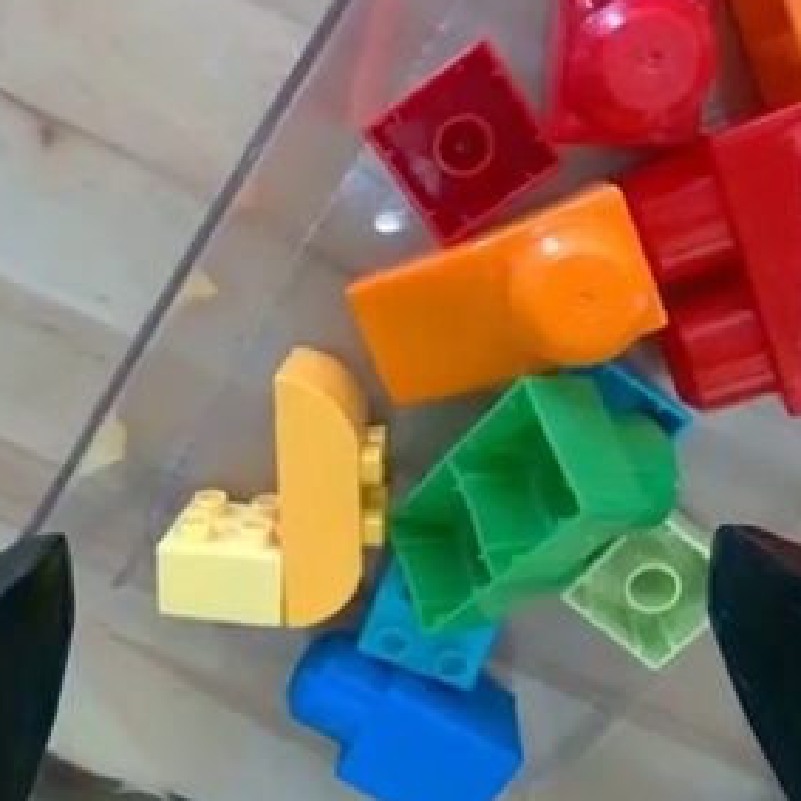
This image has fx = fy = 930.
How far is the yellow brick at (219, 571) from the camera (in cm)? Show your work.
Real span: about 3.5 cm
Opposite edges: (219, 491), (219, 621)
Apparent span = 621 - 491 = 130 px
Distance = focal length * real span / apparent span = 930 * 3.5 / 130 = 25.0 cm
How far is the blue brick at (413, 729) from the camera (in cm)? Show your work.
Real span: about 6.1 cm
Opposite edges: (296, 668), (509, 779)
Apparent span = sqrt((509 - 296)^2 + (779 - 668)^2) = 240 px
Distance = focal length * real span / apparent span = 930 * 6.1 / 240 = 23.6 cm
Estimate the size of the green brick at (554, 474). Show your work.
Real span: about 6.6 cm
Opposite edges: (405, 573), (644, 416)
Apparent span = sqrt((644 - 405)^2 + (573 - 416)^2) = 286 px
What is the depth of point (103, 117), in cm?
23.4
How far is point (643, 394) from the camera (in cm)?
20.5
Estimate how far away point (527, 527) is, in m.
0.198
